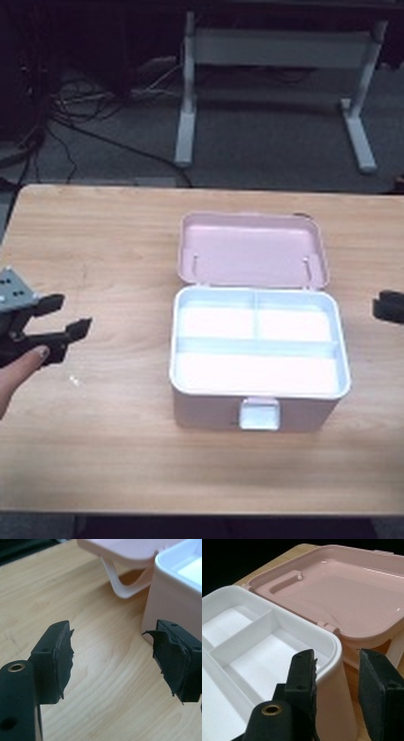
depth at pixel [354, 551]: 34 centimeters
pixel [337, 659] observed depth: 17 centimeters
estimated 3D distance, pixel [354, 551] to pixel [301, 557]: 8 centimeters
pixel [319, 714] depth from viewpoint: 18 centimeters
